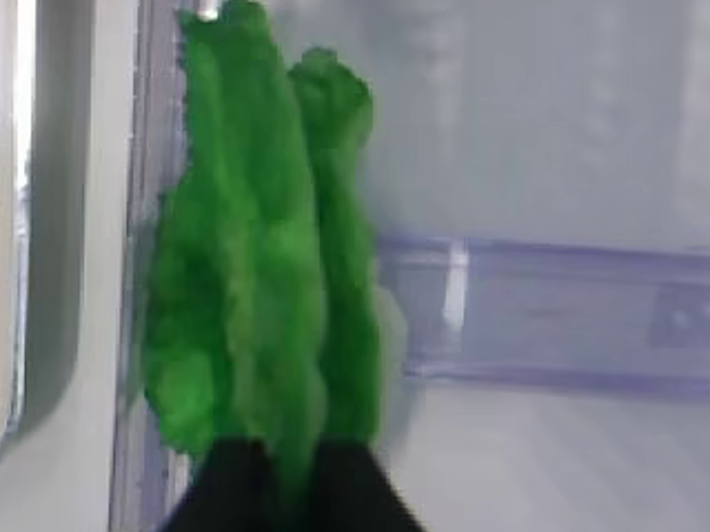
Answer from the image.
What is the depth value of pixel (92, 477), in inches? 9.8
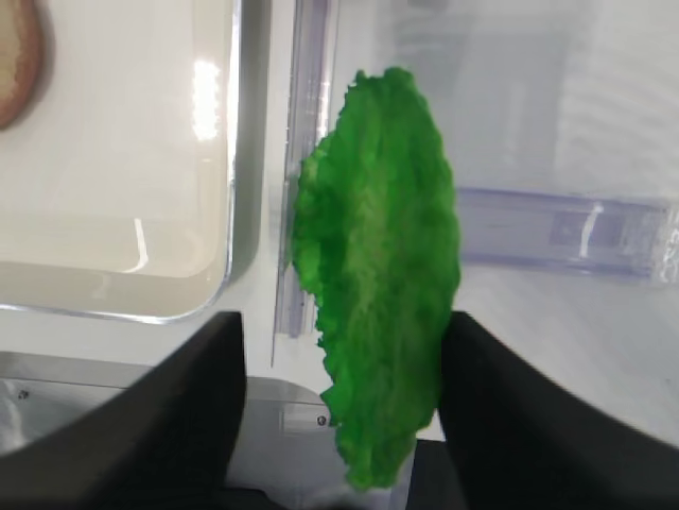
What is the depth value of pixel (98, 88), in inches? 8.4
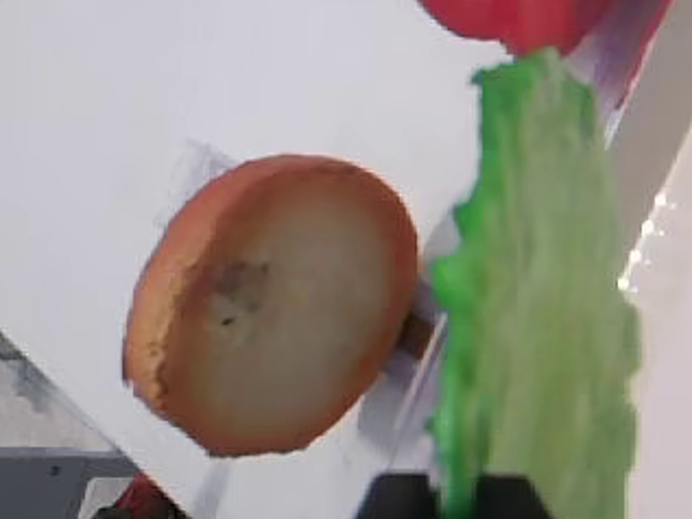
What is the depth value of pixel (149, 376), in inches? 11.5
